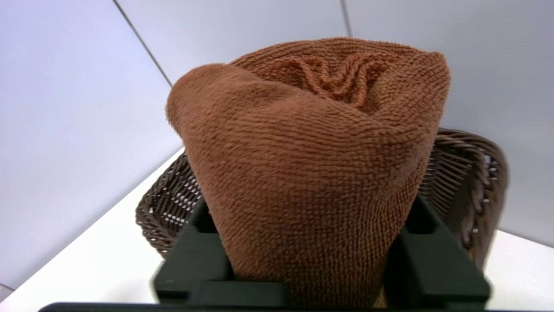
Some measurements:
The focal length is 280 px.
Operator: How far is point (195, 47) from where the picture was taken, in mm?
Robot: Roughly 373 millimetres.
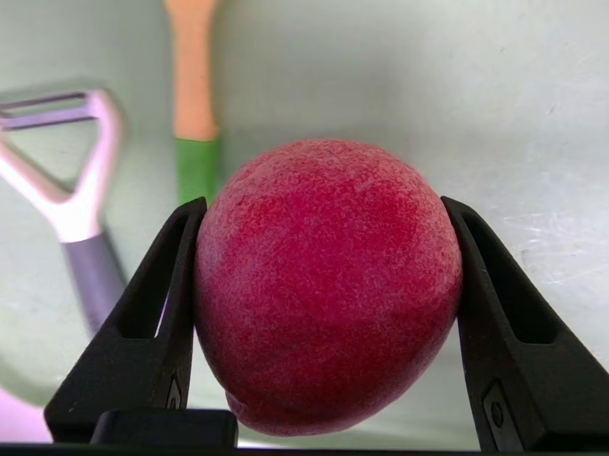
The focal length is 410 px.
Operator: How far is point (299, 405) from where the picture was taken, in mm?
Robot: Roughly 84 millimetres.
